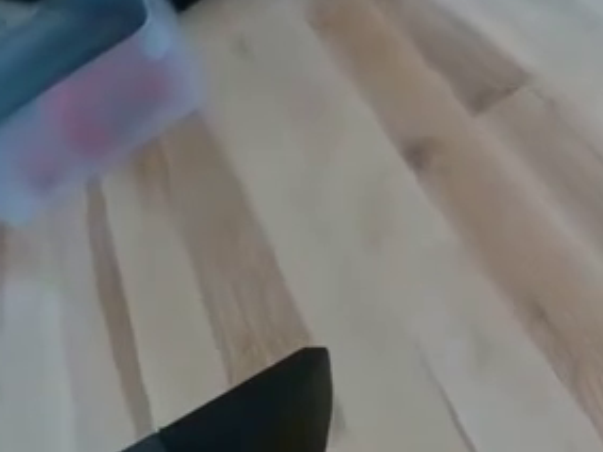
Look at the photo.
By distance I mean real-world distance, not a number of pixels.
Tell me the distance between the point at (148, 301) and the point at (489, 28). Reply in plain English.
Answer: The point at (489, 28) lies at a distance from the point at (148, 301) of about 10 in.
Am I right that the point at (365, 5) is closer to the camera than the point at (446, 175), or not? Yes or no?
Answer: No.
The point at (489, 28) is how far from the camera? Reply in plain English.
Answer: The point at (489, 28) sits 16 in from the camera.
